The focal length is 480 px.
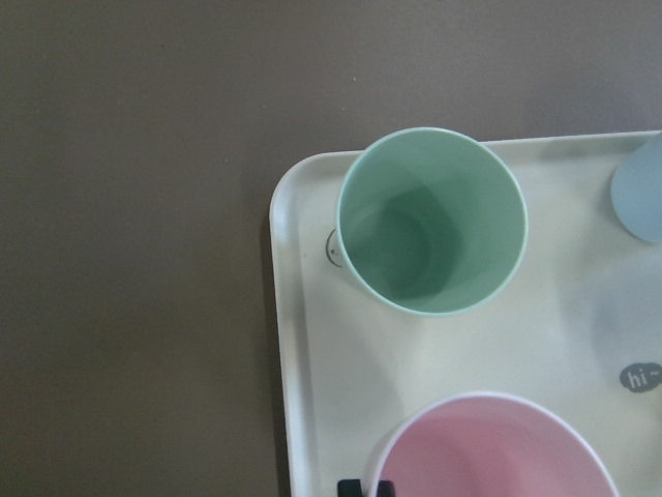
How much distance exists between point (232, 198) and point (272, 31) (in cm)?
10.4

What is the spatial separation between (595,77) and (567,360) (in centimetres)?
17.7

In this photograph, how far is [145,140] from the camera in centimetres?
26.7

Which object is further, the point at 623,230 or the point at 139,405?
the point at 623,230

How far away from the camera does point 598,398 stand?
10.53 inches

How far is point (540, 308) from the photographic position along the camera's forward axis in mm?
273

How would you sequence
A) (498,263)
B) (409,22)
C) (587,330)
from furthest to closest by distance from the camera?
(409,22), (587,330), (498,263)

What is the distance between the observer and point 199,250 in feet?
0.86

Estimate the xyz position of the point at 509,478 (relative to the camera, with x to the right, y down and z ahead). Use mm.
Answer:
(75, 95, 202)

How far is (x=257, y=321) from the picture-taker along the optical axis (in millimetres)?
258

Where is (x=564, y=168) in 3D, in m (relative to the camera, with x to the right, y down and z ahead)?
(0.139, -0.050, 0.288)

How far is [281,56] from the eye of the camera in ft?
0.93

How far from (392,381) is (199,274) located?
0.12m

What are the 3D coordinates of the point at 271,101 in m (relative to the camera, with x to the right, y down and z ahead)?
(-0.035, -0.086, 0.278)

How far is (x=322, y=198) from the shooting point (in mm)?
270

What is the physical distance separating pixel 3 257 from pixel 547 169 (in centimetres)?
30.7

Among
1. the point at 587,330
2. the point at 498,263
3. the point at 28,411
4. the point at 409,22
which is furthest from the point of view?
the point at 409,22

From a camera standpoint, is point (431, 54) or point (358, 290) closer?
point (358, 290)

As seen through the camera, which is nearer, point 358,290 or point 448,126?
point 358,290

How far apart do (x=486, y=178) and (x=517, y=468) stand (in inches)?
4.73

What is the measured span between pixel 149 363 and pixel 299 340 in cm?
7.8

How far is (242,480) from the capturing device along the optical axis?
0.24 meters

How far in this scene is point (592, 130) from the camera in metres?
0.30
